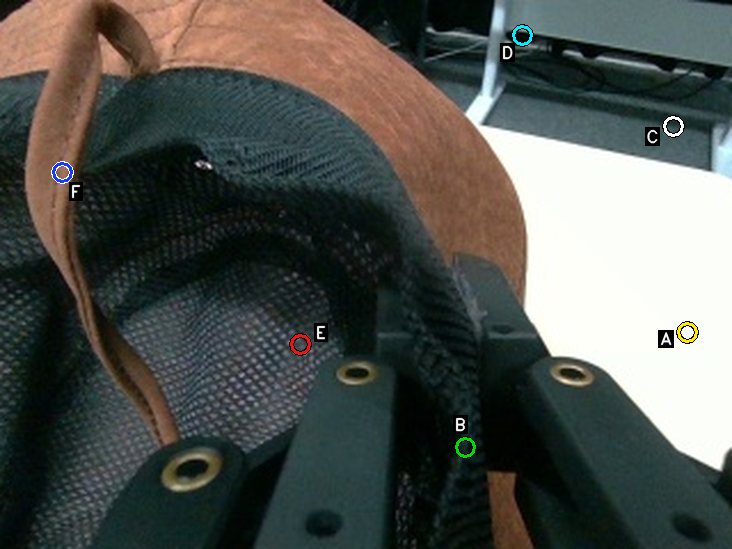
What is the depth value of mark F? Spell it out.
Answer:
Ninety-two millimetres.
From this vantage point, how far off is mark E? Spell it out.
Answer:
One hundred twenty millimetres.
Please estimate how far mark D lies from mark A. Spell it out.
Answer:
One thousand eight hundred twenty millimetres.
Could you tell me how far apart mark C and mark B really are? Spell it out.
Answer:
One thousand eight hundred ninety-three millimetres.
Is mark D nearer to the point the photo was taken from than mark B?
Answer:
No.
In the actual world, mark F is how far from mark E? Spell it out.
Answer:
Sixty millimetres.
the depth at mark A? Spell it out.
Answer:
Three hundred one millimetres.
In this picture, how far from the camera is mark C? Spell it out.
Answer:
One thousand five hundred ninety-two millimetres.
